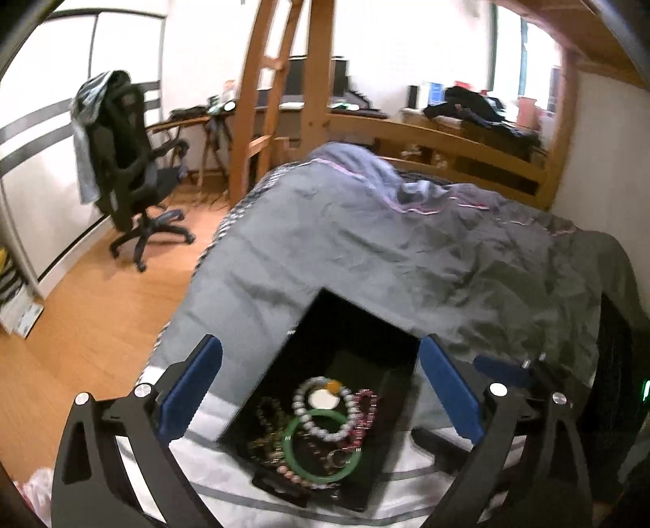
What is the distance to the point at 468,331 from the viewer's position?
0.950 ft

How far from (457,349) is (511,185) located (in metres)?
1.028

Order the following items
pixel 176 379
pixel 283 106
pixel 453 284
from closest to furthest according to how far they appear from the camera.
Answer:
pixel 176 379, pixel 453 284, pixel 283 106

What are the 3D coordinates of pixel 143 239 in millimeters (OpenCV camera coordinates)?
(-1057, -183, 1198)

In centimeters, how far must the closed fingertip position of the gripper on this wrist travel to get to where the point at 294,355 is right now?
11.7

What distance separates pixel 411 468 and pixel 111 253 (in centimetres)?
185.1

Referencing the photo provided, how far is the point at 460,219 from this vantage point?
0.491 m

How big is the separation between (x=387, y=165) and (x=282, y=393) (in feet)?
2.013

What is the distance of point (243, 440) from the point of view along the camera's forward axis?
168 millimetres

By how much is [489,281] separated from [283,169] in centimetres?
73.2

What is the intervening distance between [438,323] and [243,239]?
0.298m

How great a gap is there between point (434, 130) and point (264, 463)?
3.284ft

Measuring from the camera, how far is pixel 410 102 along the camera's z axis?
1.539 metres

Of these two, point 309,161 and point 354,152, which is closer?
point 309,161

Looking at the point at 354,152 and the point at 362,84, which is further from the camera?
the point at 362,84

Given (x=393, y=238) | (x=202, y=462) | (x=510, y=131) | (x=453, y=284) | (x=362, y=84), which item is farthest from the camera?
(x=362, y=84)

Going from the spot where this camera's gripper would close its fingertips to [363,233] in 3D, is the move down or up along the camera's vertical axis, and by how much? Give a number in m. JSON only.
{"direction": "up", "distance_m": 0.096}

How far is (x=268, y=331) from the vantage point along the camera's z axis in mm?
262

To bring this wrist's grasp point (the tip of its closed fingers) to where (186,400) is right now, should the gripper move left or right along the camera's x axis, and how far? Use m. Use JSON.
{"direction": "left", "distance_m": 0.051}

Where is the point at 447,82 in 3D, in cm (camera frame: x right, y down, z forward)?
(98.4, -148.9, 138.1)

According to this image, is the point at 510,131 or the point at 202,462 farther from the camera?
the point at 510,131

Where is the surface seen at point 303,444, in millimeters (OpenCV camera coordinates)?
(-17, 159, 190)

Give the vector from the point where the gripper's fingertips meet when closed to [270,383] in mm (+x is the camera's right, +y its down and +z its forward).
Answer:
(-45, 63, 68)

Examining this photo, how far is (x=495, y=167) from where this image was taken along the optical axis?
82.9cm

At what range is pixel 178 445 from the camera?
0.473ft

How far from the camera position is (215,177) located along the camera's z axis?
80.68 inches

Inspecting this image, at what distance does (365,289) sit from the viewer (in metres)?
0.349
